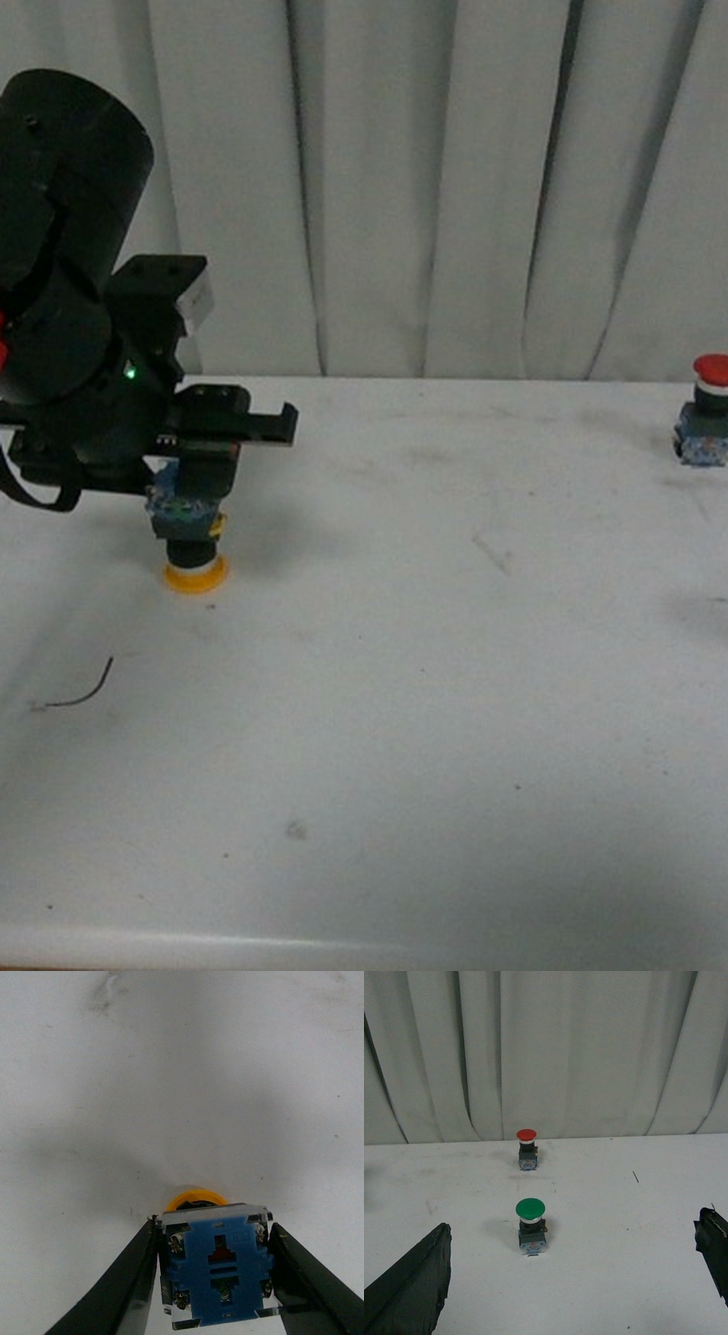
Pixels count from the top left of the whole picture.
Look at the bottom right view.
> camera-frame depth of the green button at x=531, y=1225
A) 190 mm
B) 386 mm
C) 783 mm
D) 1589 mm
B
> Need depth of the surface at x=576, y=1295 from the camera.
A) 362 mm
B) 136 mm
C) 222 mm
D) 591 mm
A
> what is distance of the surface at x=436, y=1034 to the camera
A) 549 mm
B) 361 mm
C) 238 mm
A
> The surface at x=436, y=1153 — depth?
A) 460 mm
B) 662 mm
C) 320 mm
B
